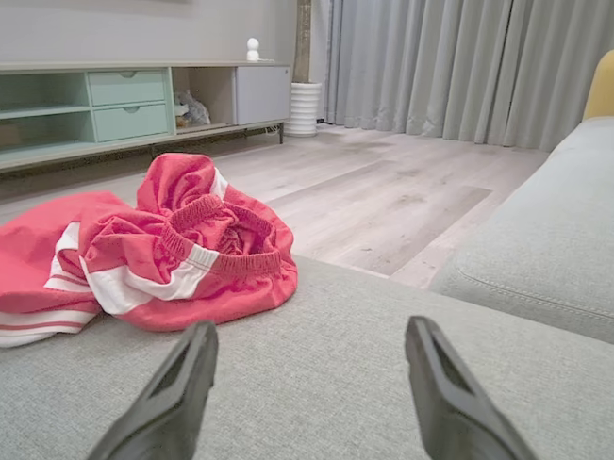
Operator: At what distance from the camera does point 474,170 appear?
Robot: Approximately 279.6cm
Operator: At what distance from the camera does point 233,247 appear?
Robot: Approximately 41.5cm
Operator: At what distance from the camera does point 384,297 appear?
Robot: Approximately 42.8cm
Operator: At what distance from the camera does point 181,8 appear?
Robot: Approximately 286.0cm
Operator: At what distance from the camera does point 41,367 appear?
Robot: Approximately 30.9cm
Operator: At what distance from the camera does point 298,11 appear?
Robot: Approximately 346.9cm
